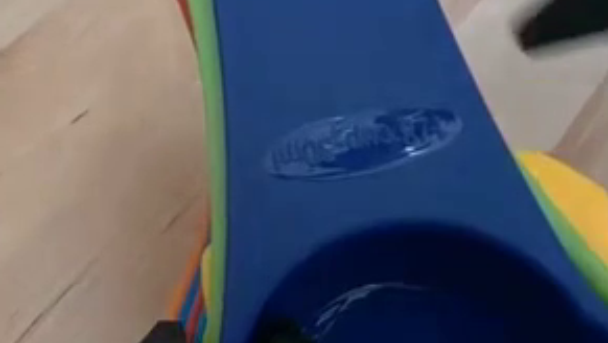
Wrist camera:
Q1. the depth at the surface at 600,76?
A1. It's roughly 23.3 centimeters from the lens.

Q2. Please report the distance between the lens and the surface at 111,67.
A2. The camera is 18.1 centimeters from the surface at 111,67.

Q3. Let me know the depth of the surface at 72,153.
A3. Estimated at 16.8 centimeters.

